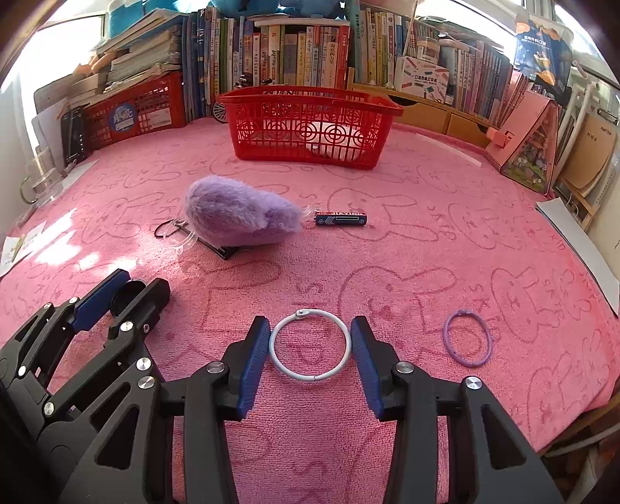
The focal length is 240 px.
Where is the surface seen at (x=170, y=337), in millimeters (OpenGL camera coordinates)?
(-82, -44, -118)

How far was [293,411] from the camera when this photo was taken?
100 millimetres

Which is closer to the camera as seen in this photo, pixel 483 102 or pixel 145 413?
pixel 145 413

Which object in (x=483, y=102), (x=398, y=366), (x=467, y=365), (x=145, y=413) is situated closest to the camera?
(x=145, y=413)

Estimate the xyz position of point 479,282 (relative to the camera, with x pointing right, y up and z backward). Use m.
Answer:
(0.142, -0.018, -0.161)

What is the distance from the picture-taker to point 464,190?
27.2cm

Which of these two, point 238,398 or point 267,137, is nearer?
point 238,398

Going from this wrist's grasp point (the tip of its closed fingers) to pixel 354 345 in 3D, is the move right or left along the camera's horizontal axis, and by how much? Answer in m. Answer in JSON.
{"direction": "right", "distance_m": 0.021}

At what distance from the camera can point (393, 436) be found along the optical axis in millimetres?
89

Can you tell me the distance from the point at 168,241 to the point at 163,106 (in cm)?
44.9

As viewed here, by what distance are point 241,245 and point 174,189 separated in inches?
5.52

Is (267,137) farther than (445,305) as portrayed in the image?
Yes

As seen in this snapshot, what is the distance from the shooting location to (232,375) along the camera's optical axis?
0.240 feet

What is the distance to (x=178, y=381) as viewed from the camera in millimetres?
70

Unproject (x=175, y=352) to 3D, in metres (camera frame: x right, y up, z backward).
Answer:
(-0.076, -0.052, -0.112)

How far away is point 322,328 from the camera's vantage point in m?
0.13

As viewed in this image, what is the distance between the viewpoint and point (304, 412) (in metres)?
0.10

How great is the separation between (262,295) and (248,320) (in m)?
0.02

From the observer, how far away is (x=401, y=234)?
0.630 ft

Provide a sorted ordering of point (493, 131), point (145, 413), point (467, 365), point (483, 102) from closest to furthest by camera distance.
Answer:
point (145, 413) < point (467, 365) < point (493, 131) < point (483, 102)

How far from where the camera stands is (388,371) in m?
0.07

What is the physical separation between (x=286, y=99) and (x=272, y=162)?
8.3 centimetres

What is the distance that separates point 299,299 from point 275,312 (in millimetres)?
17

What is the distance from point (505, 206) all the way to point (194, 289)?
15.92 inches

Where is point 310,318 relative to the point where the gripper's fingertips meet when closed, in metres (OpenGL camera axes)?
(-0.001, 0.004, -0.006)

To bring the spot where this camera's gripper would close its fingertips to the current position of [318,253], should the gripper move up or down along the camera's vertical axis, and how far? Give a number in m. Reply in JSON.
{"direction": "up", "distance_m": 0.042}

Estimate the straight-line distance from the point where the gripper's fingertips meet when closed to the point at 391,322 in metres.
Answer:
0.05
